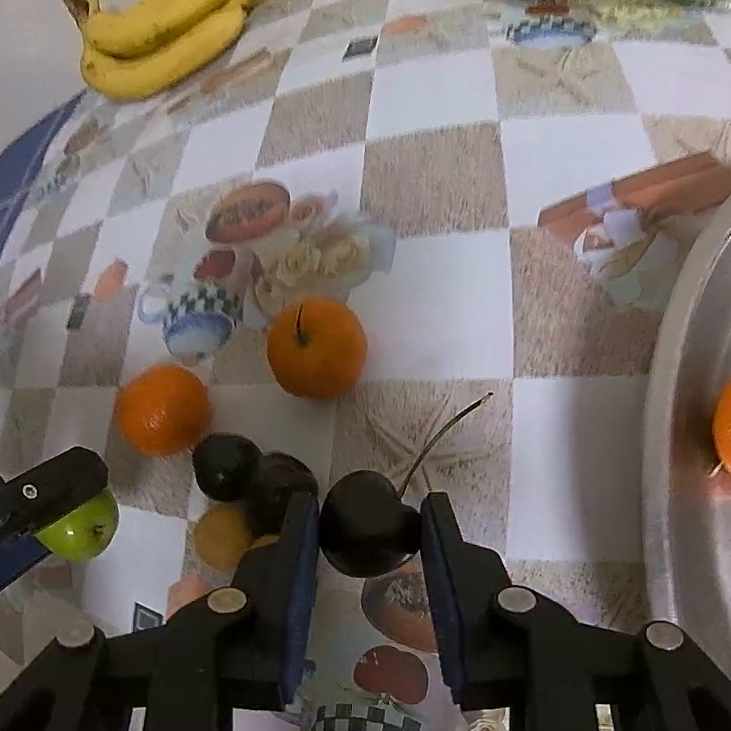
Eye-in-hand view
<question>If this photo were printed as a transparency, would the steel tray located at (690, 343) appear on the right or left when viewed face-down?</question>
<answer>left</answer>
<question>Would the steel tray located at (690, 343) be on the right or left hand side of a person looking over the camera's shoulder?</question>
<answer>right</answer>
